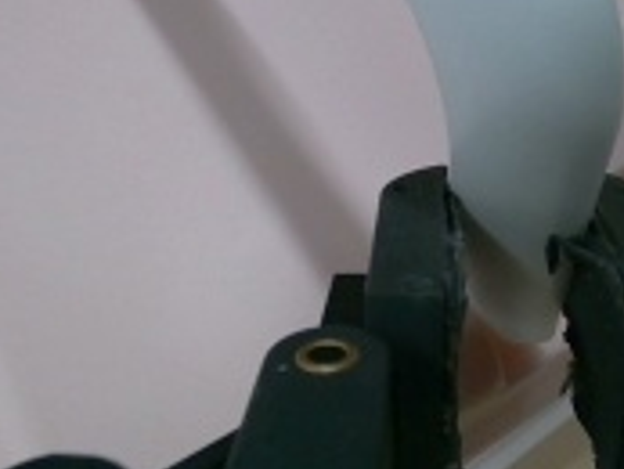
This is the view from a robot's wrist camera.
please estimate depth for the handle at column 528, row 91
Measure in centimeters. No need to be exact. 8 centimeters
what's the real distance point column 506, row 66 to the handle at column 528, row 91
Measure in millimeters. 3 millimeters
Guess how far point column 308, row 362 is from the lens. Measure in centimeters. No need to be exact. 7 centimeters
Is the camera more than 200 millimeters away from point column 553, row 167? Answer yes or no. no
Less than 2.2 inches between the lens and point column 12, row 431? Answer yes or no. no
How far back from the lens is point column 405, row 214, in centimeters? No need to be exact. 9 centimeters
